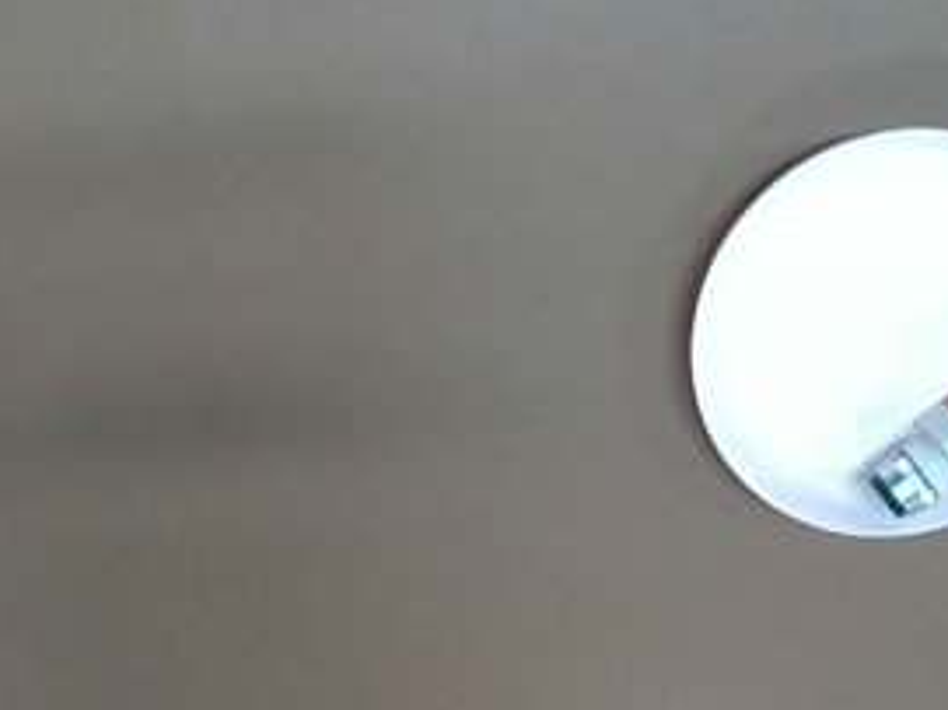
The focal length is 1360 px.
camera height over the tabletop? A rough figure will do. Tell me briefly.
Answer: The camera is at 59 cm.
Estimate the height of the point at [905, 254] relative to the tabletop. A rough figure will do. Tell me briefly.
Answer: It's 0 cm up.
